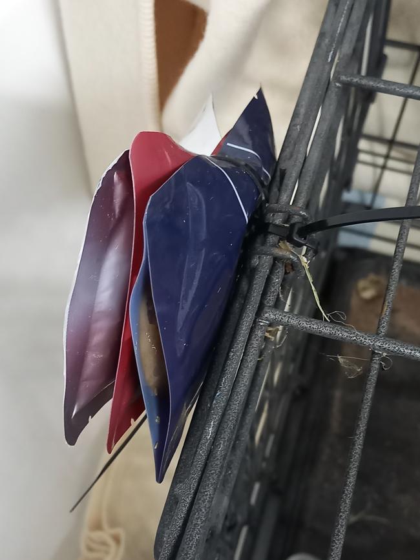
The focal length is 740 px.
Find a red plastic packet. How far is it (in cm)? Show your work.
Pixel: (145, 184)
Endpoints: (109, 450), (156, 132)
Size in the image = √((156 - 109)² + (450 - 132)²) = 321 px
Actual size ≈ 10.2 cm
Distance from the camera = focal length · actual size / size in the image = 740 · 10.2 / 321 = 23.5 cm
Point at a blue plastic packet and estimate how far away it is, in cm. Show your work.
Pixel: (194, 271)
Endpoints: (159, 481), (259, 93)
Size in the image = √((259 - 159)² + (481 - 93)²) = 401 px
Actual size ≈ 12.8 cm
Distance from the camera = focal length · actual size / size in the image = 740 · 12.8 / 401 = 23.6 cm
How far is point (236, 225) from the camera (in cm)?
24.7
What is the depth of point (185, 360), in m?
0.235
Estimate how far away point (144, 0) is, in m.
0.340
